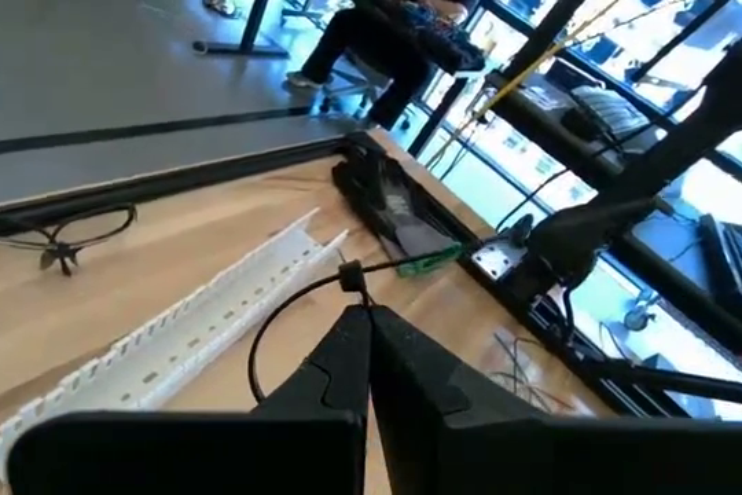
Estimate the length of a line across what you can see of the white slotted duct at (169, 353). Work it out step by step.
Real size ≈ 6.5 cm
Edges: (148, 321), (189, 381)
Apparent size = √((189 - 148)² + (381 - 321)²) = 73 px
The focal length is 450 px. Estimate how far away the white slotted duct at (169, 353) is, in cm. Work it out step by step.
Distance from the camera = focal length · real size / apparent size = 450 · 6.5 / 73 = 40.1 cm
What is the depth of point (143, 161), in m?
1.98
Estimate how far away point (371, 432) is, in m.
0.46
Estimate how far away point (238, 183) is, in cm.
62.6
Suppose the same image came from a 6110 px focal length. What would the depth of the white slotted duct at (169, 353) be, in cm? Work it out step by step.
Distance from the camera = focal length · real size / apparent size = 6110 · 6.5 / 73 = 544.0 cm
